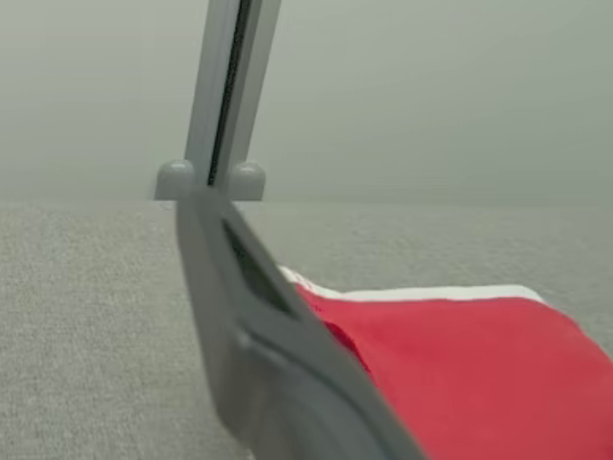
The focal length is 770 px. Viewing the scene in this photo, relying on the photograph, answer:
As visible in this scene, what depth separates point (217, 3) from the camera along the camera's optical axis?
743 millimetres

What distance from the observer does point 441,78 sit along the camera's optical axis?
34.04 inches

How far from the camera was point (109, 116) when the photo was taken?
0.762 meters

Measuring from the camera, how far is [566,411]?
29.2 cm

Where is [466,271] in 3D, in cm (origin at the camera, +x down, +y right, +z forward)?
(2.1, 8.0, 46.4)

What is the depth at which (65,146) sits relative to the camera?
0.761m

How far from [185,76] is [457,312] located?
51.2 cm

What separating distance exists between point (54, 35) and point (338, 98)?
0.988 ft

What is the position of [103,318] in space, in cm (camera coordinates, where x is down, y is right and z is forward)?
(4.1, -8.9, 35.0)

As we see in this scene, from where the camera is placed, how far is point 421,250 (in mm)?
477

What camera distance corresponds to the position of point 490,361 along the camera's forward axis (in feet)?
0.998

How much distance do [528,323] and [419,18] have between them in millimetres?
545

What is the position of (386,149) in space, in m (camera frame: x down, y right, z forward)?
(-0.087, 0.080, 0.891)

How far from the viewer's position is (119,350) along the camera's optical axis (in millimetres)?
331

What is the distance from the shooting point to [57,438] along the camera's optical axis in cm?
27.9

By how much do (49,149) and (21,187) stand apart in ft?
0.172
